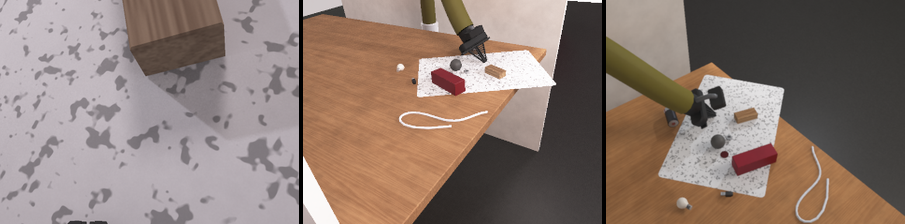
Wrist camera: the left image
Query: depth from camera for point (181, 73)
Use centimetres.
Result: roughly 12.5 cm
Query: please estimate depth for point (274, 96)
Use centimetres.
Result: roughly 11.5 cm
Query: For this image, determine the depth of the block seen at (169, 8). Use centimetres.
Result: roughly 10.9 cm
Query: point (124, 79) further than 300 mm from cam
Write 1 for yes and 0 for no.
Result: 0
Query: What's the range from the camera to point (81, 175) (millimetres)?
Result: roughly 122 mm
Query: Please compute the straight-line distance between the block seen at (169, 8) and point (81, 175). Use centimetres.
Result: roughly 6.8 cm
